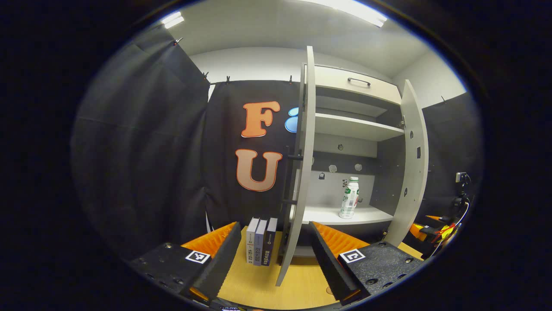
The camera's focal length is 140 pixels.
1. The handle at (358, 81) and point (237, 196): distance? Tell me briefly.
The distance is about 1079 mm.
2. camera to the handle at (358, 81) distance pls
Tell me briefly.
About 476 mm from the camera.
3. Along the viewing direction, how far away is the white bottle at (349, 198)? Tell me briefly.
I'd say 483 mm.
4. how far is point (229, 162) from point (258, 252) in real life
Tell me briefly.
About 689 mm, straight-line.
